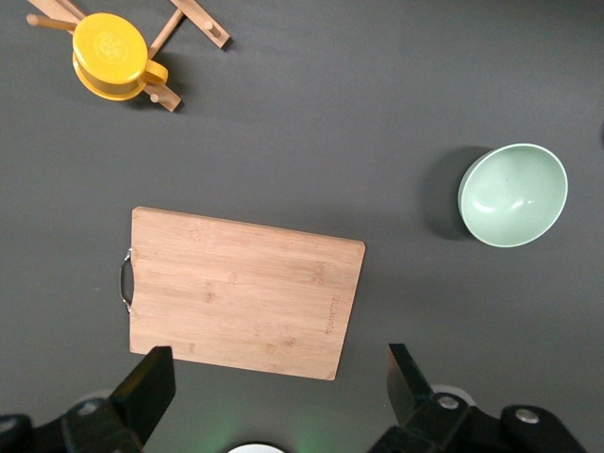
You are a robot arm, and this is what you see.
need width of the wooden cutting board at column 236, row 294
Round it. The wooden cutting board at column 236, row 294: about 33 centimetres.
Along the viewing direction, how far away is the wooden cutting board at column 236, row 294? Round it. Estimated at 55 centimetres.
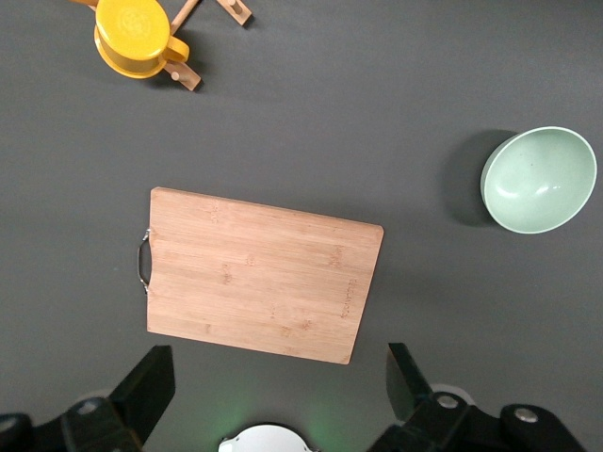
Along the viewing direction, how far away is the wooden cutting board at column 254, row 277? Round it. Estimated at 55 centimetres.
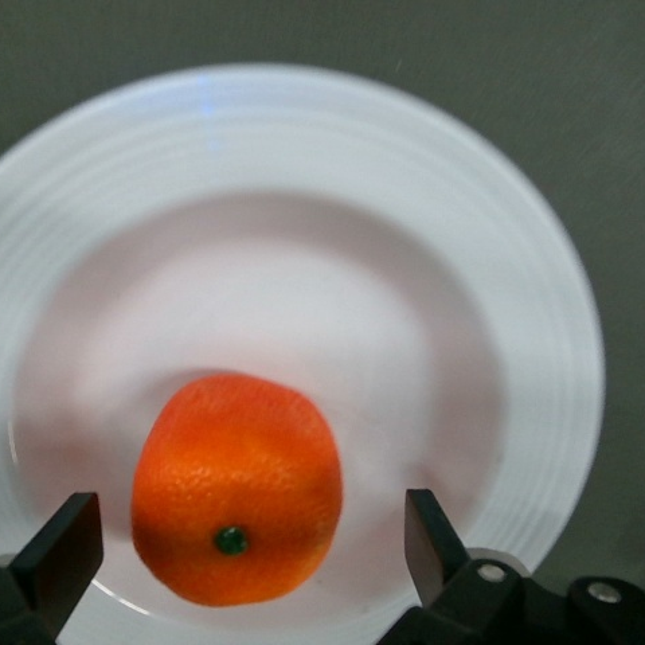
Along the viewing direction, how far away is the orange at column 237, row 497? Round it. Estimated at 14 centimetres.
